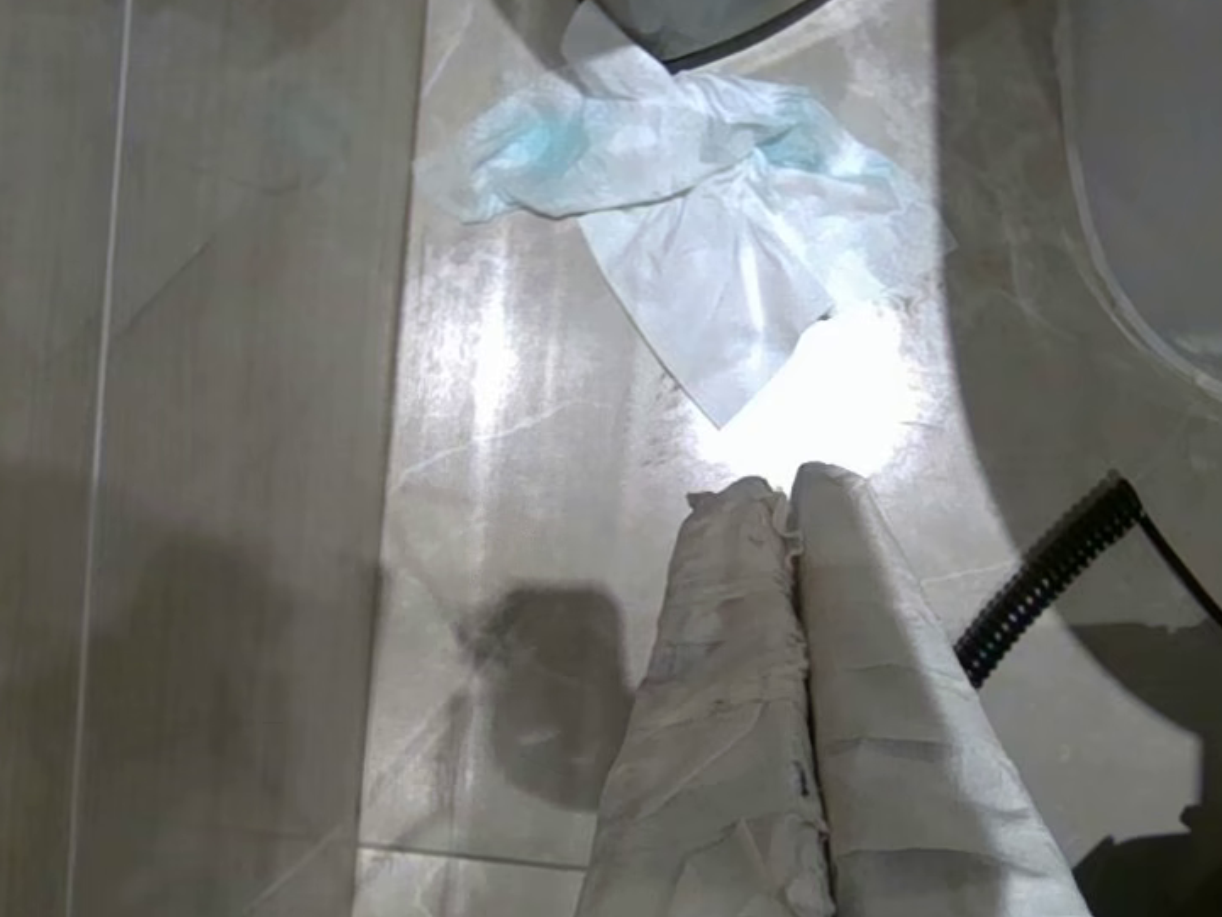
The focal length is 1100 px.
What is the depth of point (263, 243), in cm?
42.0
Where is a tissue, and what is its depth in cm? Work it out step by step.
Pixel: (755, 221)
Edges: (616, 292), (780, 85)
Size in pixels = √((780 − 616)² + (292 − 85)²) = 264 px
Real size ≈ 13.9 cm
Distance = focal length × real size / size in pixels = 1100 × 13.9 / 264 = 57.9 cm
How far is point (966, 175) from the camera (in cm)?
59.2
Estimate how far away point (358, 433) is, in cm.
54.3
